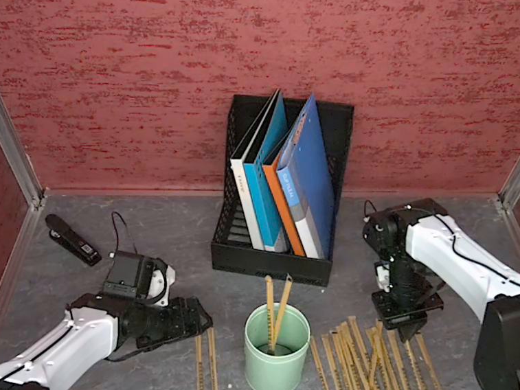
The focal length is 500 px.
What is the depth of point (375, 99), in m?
1.044
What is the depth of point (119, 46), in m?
0.961
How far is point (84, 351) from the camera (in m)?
0.581
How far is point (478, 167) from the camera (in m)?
1.203
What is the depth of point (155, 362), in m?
0.951
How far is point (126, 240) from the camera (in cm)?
113.9
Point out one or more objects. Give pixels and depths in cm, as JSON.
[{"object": "green metal cup", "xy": [279, 374], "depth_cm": 86.7}, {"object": "orange book", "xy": [270, 168], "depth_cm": 86.9}, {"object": "black stapler", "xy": [59, 229], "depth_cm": 111.0}, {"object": "black mesh file holder", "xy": [232, 248], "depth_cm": 102.4}, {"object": "teal book", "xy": [261, 200], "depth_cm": 91.1}, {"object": "blue folder", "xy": [303, 155], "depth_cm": 90.7}]
